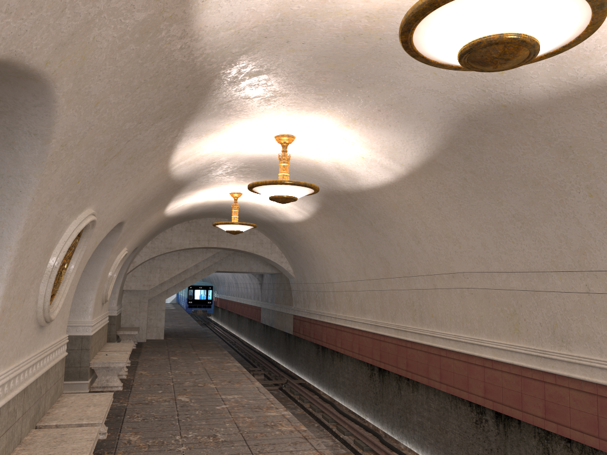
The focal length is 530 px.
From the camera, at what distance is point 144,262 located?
54.0 ft

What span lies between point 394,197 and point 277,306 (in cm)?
1265

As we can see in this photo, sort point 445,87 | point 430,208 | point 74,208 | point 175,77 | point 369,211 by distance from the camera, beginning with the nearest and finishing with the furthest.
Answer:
point 175,77, point 74,208, point 445,87, point 430,208, point 369,211

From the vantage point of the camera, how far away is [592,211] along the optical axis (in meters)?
5.15

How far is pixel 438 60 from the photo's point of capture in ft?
9.97

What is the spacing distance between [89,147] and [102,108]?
51 cm

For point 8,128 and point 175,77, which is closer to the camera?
point 8,128

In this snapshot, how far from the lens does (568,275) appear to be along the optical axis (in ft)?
19.0

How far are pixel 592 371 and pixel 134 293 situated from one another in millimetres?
14551

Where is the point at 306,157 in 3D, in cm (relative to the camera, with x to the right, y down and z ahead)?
(4, -112, 840)

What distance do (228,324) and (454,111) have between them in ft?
99.8

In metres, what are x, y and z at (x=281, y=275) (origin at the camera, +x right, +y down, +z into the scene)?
(-0.84, 1.81, 19.90)

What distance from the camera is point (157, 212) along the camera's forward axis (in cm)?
1083

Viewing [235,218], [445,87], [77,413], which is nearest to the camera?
[445,87]

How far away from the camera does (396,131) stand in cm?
642

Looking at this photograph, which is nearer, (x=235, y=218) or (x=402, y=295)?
(x=402, y=295)

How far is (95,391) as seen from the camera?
30.1ft

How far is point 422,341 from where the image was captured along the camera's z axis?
29.9 feet

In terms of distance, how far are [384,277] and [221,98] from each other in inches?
243

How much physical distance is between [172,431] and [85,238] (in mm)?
2860

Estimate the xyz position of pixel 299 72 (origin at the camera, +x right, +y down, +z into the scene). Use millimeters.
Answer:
(-43, -1500, 5088)

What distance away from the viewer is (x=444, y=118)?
5.68m
